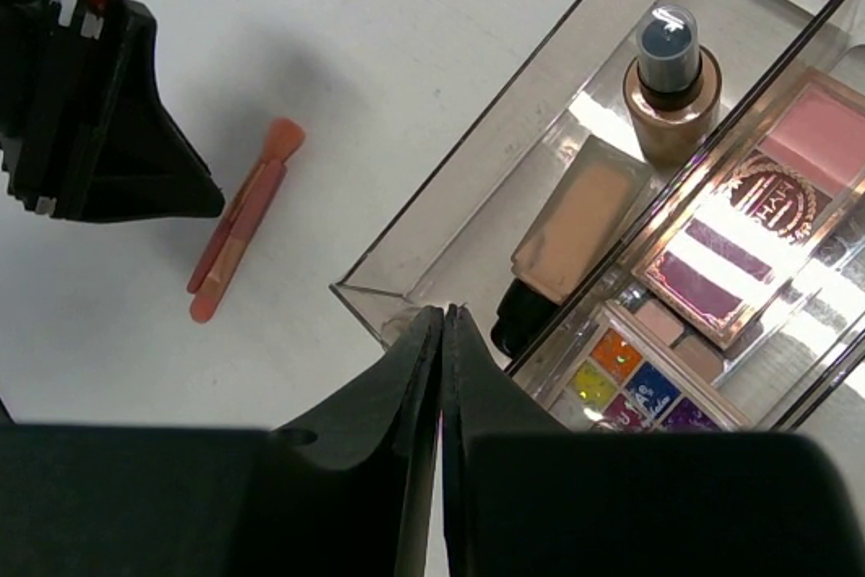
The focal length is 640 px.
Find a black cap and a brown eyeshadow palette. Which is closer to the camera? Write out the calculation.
Black cap: at (524, 311), depth ≈ 27.7 cm
Brown eyeshadow palette: at (625, 384), depth ≈ 25.1 cm
Depths: 25.1 < 27.7
Closer: brown eyeshadow palette
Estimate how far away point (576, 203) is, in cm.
26.9
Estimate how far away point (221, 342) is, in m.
0.36
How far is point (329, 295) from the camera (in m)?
0.34
